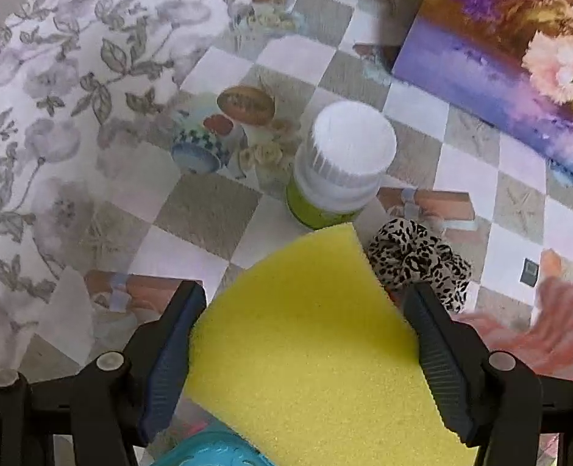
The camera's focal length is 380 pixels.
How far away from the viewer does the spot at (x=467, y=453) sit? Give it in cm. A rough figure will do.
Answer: Roughly 9 centimetres.
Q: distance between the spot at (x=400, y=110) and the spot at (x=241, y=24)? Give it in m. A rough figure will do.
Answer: They're about 0.20 metres apart.
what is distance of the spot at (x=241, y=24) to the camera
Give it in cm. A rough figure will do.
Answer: About 36 centimetres.
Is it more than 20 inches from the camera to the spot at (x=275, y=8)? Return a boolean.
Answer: False
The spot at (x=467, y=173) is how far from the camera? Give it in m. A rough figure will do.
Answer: Somewhere near 0.33 metres.
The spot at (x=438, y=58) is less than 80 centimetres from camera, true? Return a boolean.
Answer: True
